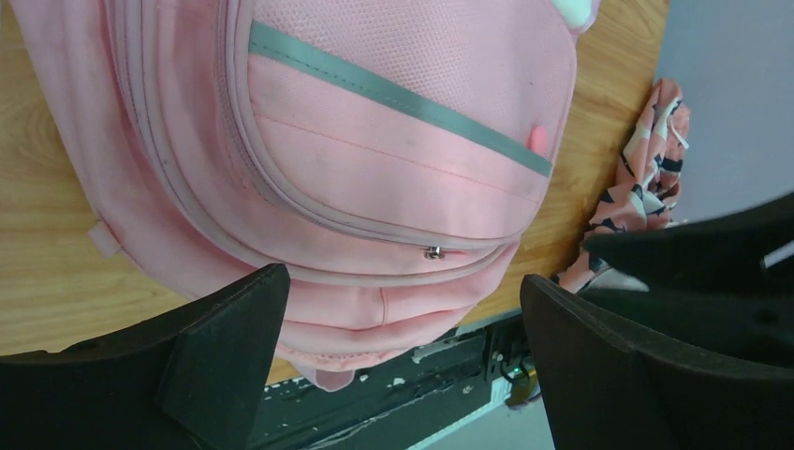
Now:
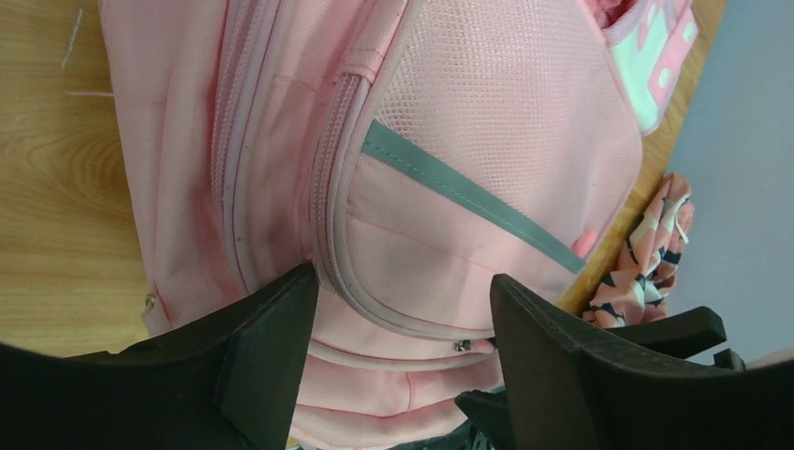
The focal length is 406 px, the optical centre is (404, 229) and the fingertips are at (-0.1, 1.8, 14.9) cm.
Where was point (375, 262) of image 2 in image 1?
[299, 159]
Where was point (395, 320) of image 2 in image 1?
[341, 219]
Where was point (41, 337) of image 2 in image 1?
[39, 286]
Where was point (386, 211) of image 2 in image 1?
[295, 110]
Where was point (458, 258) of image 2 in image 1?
[390, 156]
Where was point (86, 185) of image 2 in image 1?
[46, 148]
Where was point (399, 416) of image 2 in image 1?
[374, 329]
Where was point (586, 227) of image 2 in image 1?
[535, 124]
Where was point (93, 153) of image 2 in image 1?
[43, 118]
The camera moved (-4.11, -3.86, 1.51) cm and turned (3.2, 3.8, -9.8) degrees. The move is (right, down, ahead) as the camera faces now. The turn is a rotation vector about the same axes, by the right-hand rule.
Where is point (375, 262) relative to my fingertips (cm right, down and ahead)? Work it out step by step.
In image 1: (299, 159)
Lens distortion: small
With the camera's turn undone = (299, 159) rotated by (-3.2, -3.8, 9.8) degrees = (283, 162)
Shift in y = 162 − 262 = -100 px
Pixels from centre = 162 − 229 = -67 px
Depth = (focal length × move down − pixels from centre × move ahead) ÷ shift = (406 × (-3.86) − (-67) × 1.51) ÷ (-100) = (-1567.16 − (-101.17)) ÷ (-100) = -1465.99 ÷ (-100) = 14.7 cm
Right of the camera = (x − centre x) × depth ÷ focal length = (375 − 404) × 14.7 ÷ 406 = -1.0 cm
Down from the camera = (y − centre y) × depth ÷ focal length = (262 − 229) × 14.7 ÷ 406 = 1.2 cm
Offset = (right, down, depth) − fingertips = (-1.0, 1.2, 14.7) − (-0.1, 1.8, 14.9) = (-0.9, -0.6, -0.2) cm
Between the fingers? yes
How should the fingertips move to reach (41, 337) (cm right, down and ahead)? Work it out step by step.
In image 1: (39, 286)
Lens distortion: small
With the camera's turn undone = (39, 286) rotated by (-3.2, -3.8, 9.8) degrees = (-22, 244)
Shift in y = 244 − 337 = -93 px
Pixels from centre = 244 − 229 = 15 px
Depth = (focal length × move down − pixels from centre × move ahead) ÷ shift = (406 × (-3.86) − 15 × 1.51) ÷ (-93) = (-1567.16 − 22.65) ÷ (-93) = -1589.81 ÷ (-93) = 17.1 cm
Right of the camera ≈ -15.5 cm
Down from the camera ≈ 4.7 cm
Offset = (right, down, depth) − fingertips = (-15.5, 4.7, 17.1) − (-0.1, 1.8, 14.9) = (-15.4, 2.9, 2.2) cm
Between the fingers? no
